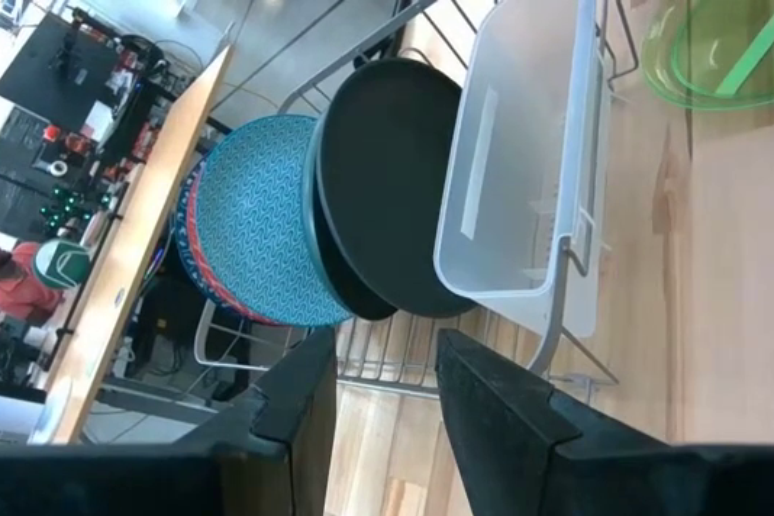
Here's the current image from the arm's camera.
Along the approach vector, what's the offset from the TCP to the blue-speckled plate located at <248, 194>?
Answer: It's 34.8cm.
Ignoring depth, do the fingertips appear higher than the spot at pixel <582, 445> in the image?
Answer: Yes.
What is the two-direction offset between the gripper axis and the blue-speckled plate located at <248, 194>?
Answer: The gripper should go 10.4cm left and 3.5cm down.
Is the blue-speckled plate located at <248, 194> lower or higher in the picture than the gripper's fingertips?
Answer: In the picture, the blue-speckled plate located at <248, 194> appears higher than the gripper's fingertips.
